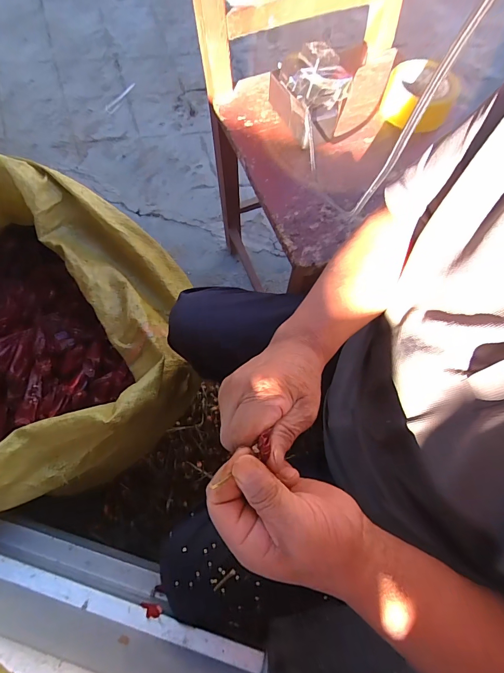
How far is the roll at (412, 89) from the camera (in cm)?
58.5
